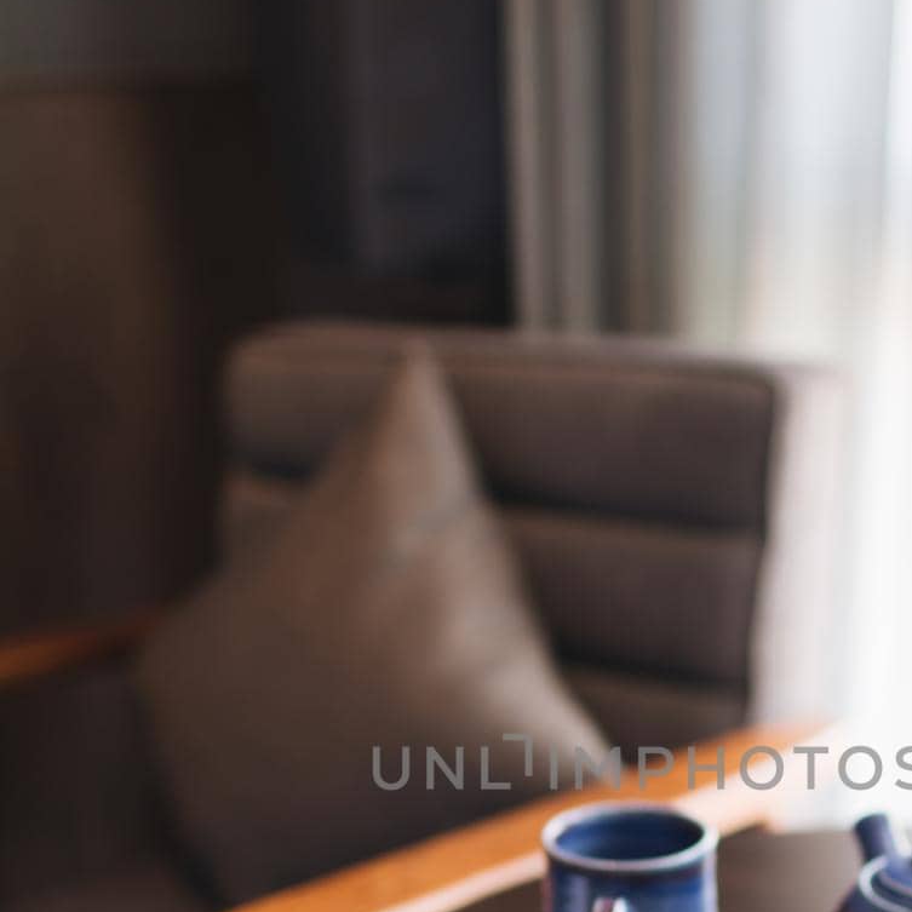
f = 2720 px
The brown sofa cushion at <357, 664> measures 0.40 m across.
